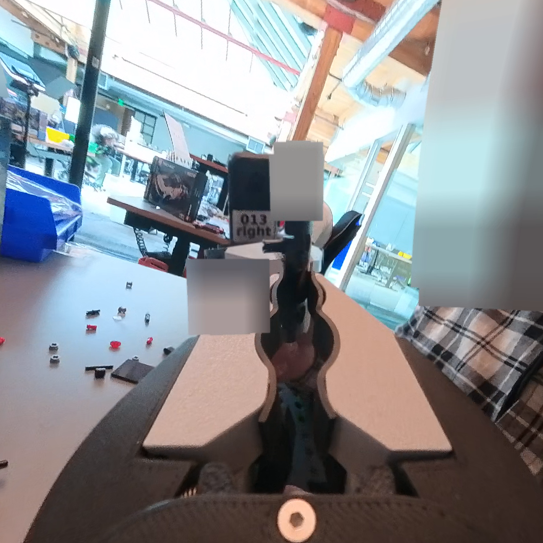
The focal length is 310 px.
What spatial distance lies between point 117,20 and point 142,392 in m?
7.10

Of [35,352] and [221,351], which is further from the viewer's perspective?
[35,352]

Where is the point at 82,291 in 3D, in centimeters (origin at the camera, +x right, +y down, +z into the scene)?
(-26.6, 3.5, 46.7)

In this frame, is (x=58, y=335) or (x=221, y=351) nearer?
(x=221, y=351)

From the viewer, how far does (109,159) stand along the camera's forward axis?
15.642 ft

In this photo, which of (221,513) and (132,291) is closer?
(221,513)

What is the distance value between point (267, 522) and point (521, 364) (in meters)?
0.25

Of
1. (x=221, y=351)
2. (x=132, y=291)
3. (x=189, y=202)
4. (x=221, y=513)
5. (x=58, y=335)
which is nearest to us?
(x=221, y=513)

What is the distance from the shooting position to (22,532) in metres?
0.17

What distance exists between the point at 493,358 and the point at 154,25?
22.640 feet

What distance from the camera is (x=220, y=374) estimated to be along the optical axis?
0.261 feet

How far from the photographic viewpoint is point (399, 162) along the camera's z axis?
4108mm

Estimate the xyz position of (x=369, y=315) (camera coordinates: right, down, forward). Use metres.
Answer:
(0.033, 0.015, 0.100)

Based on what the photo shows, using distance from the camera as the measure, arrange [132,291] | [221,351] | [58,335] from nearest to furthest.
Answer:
[221,351], [58,335], [132,291]

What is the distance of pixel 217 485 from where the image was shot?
2.10 inches

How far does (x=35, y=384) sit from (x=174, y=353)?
0.26 metres

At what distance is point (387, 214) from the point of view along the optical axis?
4.04 metres

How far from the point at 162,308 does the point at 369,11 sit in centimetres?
450.8

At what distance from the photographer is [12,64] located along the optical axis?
8.776 feet

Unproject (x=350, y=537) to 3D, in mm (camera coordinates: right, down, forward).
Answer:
(12, 41, 42)

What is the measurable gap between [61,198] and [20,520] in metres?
0.55

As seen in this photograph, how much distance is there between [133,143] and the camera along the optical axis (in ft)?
16.74

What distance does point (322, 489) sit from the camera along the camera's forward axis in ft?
0.73
